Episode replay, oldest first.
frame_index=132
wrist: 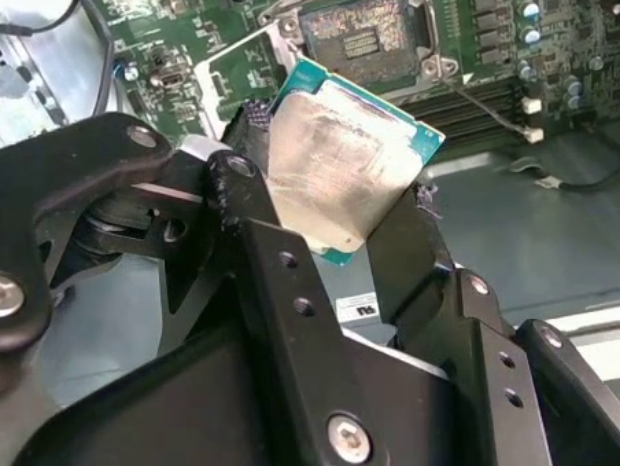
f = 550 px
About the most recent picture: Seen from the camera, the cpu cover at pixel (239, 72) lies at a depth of 315 mm.
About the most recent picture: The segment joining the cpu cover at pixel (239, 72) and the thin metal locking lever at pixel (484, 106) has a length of 148 mm.
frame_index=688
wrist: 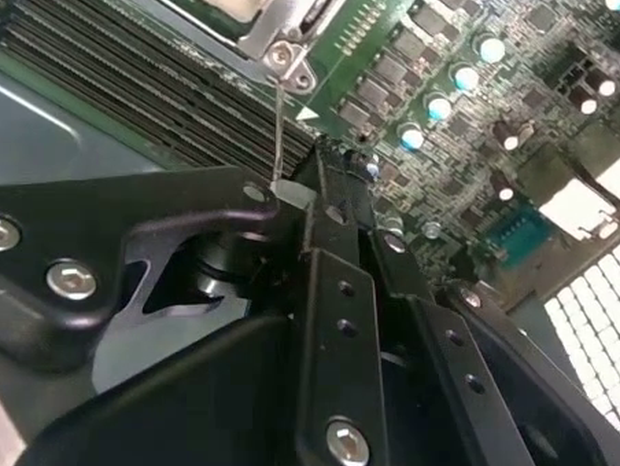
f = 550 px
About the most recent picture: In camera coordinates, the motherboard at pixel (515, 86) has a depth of 197 mm.
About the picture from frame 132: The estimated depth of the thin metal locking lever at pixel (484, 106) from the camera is 326 mm.
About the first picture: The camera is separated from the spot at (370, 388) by 82 mm.
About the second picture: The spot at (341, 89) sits 199 mm from the camera.
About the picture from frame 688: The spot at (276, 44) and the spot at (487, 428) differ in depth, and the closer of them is the spot at (487, 428).
